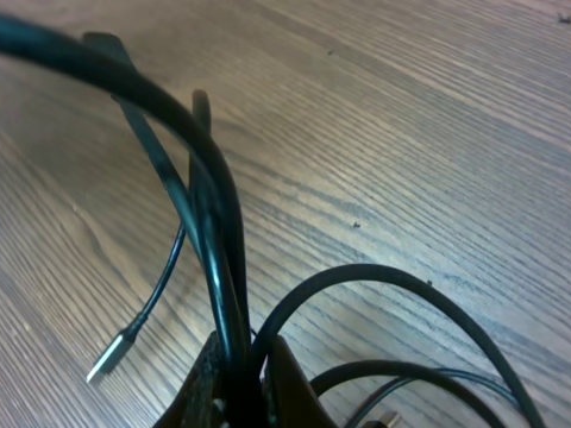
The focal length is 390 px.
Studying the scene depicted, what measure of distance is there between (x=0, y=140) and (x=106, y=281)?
16.9cm

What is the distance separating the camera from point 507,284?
21.8 cm

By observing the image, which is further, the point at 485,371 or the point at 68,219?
the point at 68,219

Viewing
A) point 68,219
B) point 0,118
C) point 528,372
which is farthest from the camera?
point 0,118

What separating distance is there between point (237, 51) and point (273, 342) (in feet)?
0.859

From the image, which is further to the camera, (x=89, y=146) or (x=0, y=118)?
(x=0, y=118)

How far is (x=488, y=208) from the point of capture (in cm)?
23.2

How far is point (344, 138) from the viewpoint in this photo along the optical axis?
0.259 m

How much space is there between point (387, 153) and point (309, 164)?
1.95 inches

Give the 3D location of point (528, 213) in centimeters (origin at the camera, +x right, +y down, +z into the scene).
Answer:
(13.8, 0.0, 22.7)

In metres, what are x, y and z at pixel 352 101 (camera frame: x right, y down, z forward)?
(0.045, -0.077, 0.266)

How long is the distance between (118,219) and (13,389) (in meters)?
0.132

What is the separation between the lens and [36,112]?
311 millimetres

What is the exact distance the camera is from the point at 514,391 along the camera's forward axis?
0.666 feet

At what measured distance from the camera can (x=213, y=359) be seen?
0.076 m

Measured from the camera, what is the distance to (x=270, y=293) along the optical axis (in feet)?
0.777

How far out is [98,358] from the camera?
24.2 cm
